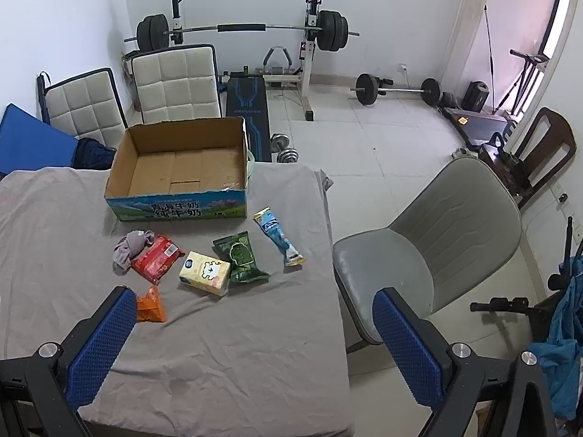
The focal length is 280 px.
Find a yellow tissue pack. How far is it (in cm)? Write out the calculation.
Position in the image: (205, 274)
Edges: (182, 264), (229, 281)
Span in pixels = sqrt((229 - 182)^2 + (281 - 264)^2) = 50 px
Real span: about 10.4 cm
Distance from the camera = focal length * real span / span in pixels = 280 * 10.4 / 50 = 58.2 cm
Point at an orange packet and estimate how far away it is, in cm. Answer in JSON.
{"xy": [150, 307], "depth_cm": 52.0}
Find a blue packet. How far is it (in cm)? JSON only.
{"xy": [279, 236], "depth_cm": 63.9}
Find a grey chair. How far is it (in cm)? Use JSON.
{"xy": [431, 250], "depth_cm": 87.8}
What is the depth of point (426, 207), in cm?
86.3
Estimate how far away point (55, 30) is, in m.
0.967
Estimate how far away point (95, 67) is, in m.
1.481
